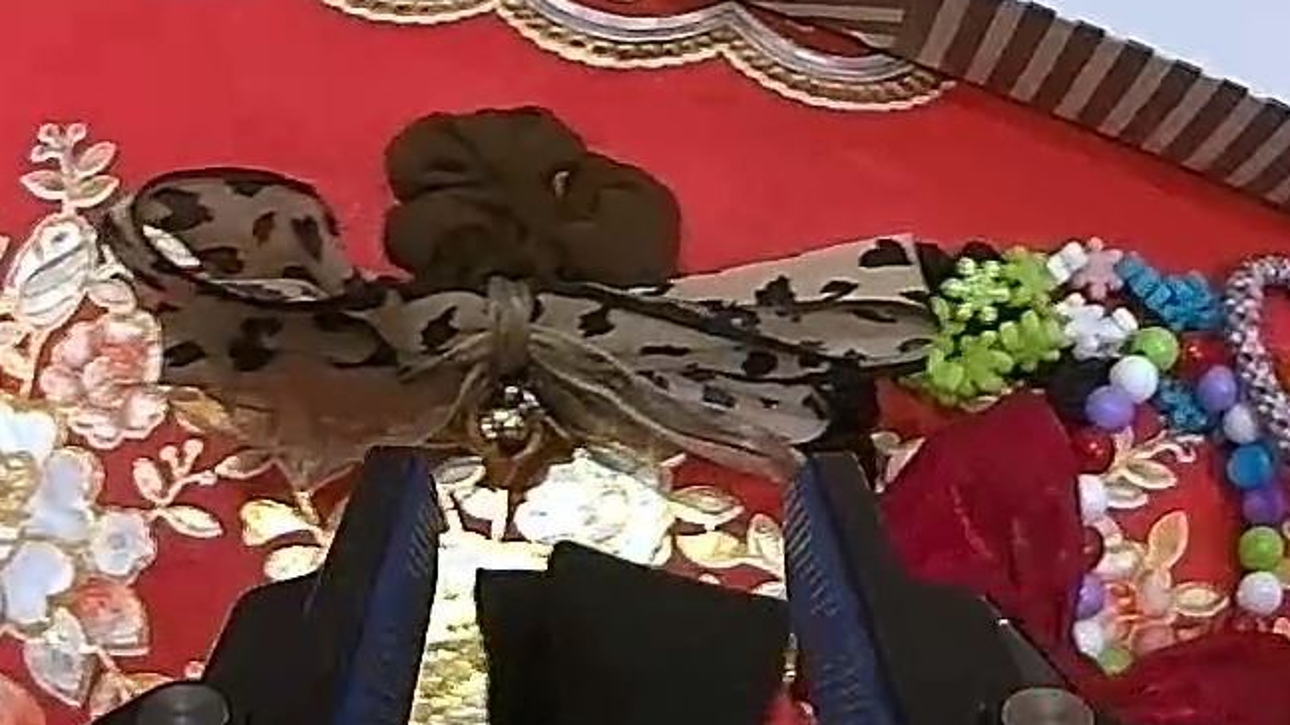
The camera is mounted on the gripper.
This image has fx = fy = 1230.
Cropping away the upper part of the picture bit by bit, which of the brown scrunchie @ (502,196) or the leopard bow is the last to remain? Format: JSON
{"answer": "the leopard bow"}
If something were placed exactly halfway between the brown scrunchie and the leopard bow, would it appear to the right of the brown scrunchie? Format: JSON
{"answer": "yes"}
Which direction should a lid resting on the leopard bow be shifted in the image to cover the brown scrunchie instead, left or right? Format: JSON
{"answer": "left"}
